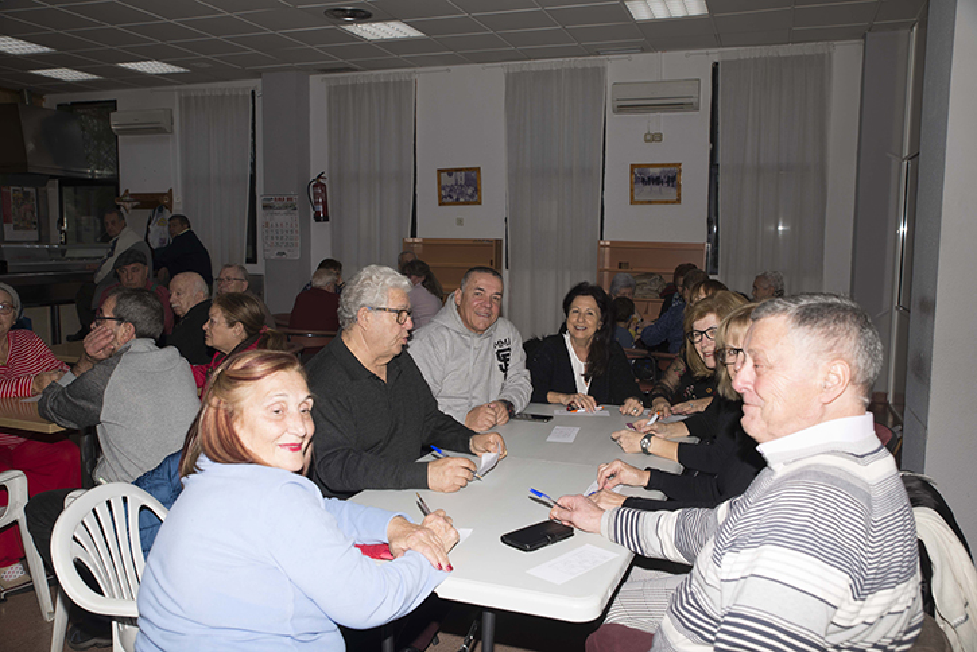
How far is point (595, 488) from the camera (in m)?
2.201
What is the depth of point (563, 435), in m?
2.846
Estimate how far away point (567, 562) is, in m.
1.631
